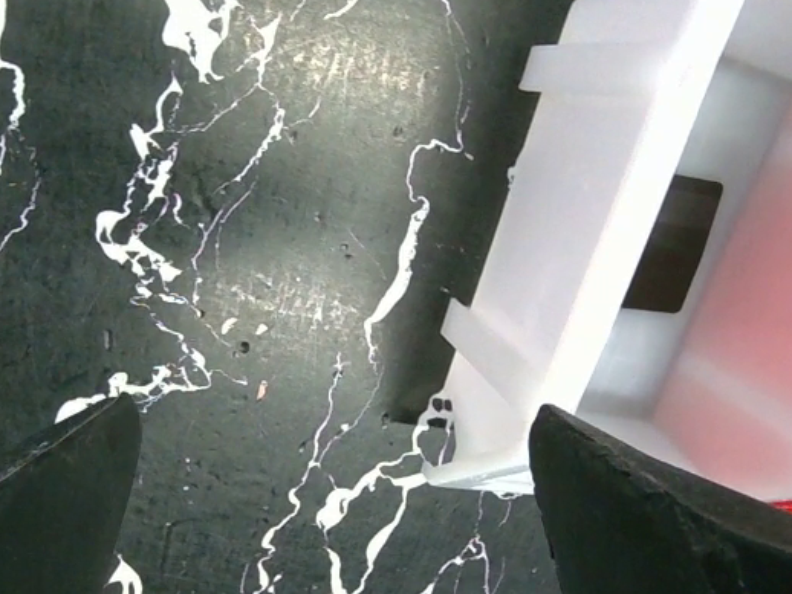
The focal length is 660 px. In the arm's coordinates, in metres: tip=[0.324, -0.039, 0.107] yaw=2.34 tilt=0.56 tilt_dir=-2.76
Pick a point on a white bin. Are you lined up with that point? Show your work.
White bin: pixel (782, 77)
Spot straight below the gripper: (273, 291)
Gap right in the image ~ 0.191 m
Gap up in the image ~ 0.072 m
Image right, in the arm's axes = (cos(yaw), sin(yaw)) = (cos(2.34), sin(2.34)) = (-0.696, 0.718)
Image up, in the arm's axes = (-sin(yaw), cos(yaw)) = (-0.718, -0.696)
Move = gap right * image right + gap up * image up = 0.191 * (-0.696, 0.718) + 0.072 * (-0.718, -0.696) = (-0.185, 0.087) m
New position = tip + move = (0.324, -0.039) + (-0.185, 0.087) = (0.139, 0.048) m
Length of the move = sqrt((-0.185)**2 + 0.087**2) = 0.204 m
Lined up (within 0.02 m)? 0.204 >= 0.02, so no
